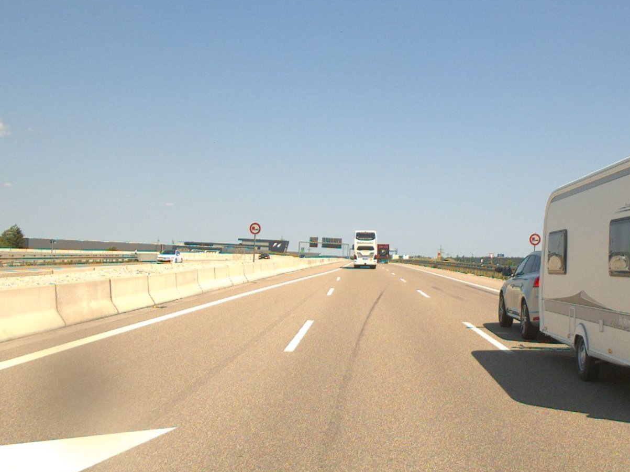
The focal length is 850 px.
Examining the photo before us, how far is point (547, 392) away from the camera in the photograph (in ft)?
30.7

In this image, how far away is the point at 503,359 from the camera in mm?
12320

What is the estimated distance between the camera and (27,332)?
15.1 metres

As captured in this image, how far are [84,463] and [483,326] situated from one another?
12955 millimetres

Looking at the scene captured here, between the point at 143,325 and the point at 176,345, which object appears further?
the point at 143,325

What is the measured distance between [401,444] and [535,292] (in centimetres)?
875

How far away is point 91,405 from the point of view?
8.36 meters

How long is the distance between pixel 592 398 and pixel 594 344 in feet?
3.61

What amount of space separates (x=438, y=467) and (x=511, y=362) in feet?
20.4

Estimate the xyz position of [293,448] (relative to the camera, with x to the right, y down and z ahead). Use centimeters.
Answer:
(-17, 159, 664)

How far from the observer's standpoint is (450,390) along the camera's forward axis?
9.39 metres

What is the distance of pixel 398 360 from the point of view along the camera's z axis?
39.7 ft

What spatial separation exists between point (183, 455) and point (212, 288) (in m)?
26.5

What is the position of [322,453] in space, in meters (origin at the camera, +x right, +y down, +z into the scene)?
(0.06, 1.58, 6.44)

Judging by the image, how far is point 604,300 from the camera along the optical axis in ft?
31.5

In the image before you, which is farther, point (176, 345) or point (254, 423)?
point (176, 345)

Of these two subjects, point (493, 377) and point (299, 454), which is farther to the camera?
point (493, 377)

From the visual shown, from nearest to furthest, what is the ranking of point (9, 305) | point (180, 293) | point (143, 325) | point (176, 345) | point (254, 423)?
point (254, 423) → point (176, 345) → point (9, 305) → point (143, 325) → point (180, 293)

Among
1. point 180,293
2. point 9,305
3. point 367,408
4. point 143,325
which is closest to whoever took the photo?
point 367,408

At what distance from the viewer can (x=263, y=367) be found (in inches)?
446

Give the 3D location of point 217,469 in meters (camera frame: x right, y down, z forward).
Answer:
(-0.69, 1.57, 6.01)

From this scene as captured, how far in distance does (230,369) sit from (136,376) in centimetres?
125

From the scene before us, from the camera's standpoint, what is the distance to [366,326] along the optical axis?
17776 mm
